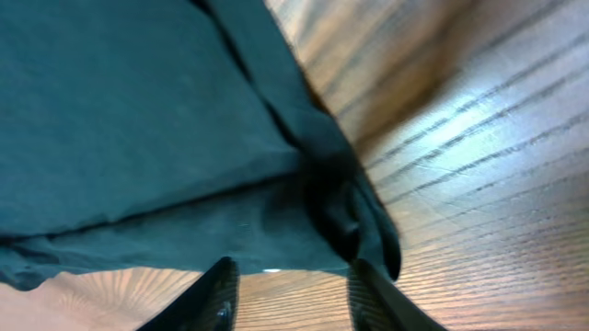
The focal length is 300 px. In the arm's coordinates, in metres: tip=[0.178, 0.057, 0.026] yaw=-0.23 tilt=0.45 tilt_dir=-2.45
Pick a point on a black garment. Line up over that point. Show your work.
Black garment: at (179, 164)
Spot straight below the gripper: (319, 185)
Gap right in the image ≈ -0.071 m
Gap up in the image ≈ -0.013 m (measured parallel to the ground, though from here the point appears above the landing spot)
Image right, in the arm's axes = (cos(yaw), sin(yaw)) = (cos(-0.23), sin(-0.23)) = (0.974, -0.228)
Image up, in the arm's axes = (-sin(yaw), cos(yaw)) = (0.228, 0.974)
Move = gap right · image right + gap up · image up = -0.071 · (0.974, -0.228) + (-0.013) · (0.228, 0.974) = (-0.072, 0.004) m
New position = tip + move = (0.178, 0.057) + (-0.072, 0.004) = (0.106, 0.061) m
Length of the move = √((-0.072)² + 0.004²) = 0.072 m
Already lined up (within 0.02 m)? 0.072 ≥ 0.02, so no
